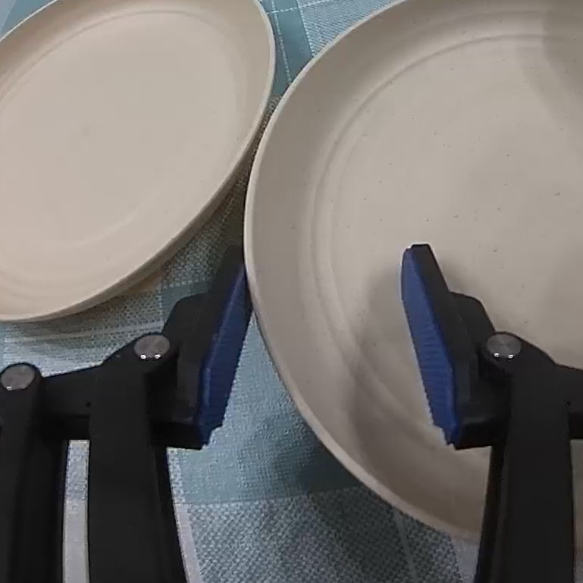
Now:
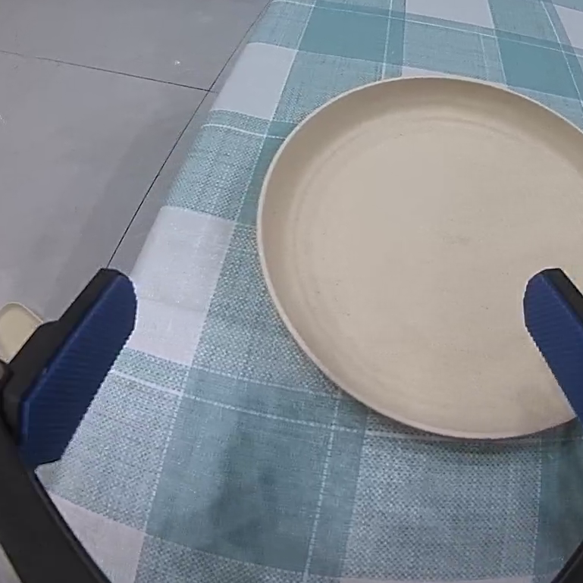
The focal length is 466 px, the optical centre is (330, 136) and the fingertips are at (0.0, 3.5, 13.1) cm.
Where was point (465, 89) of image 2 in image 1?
out of view
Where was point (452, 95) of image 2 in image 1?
[77, 10]
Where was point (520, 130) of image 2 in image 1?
[143, 4]
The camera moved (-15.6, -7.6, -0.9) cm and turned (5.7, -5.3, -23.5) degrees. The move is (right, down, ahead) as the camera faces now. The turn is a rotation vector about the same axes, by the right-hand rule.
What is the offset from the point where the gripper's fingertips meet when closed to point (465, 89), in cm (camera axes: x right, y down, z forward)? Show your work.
Same point in image 1: out of view, so can't triangulate
Depth ≈ 26.7 cm
Right of the camera ≈ 8.0 cm
Down from the camera ≈ -2.8 cm
Offset = (right, down, depth) - fingertips = (8.0, -2.8, 26.7) - (0.0, 3.5, 13.1) = (8.0, -6.3, 13.6) cm
Between the fingers? no
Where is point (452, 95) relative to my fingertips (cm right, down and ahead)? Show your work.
Same point in image 1: (77, 10)
Lens distortion: too large to triangulate
Depth ≈ 26.8 cm
Right of the camera ≈ 7.2 cm
Down from the camera ≈ -2.4 cm
Offset = (right, down, depth) - fingertips = (7.2, -2.4, 26.8) - (0.0, 3.5, 13.1) = (7.2, -5.9, 13.7) cm
Between the fingers? no
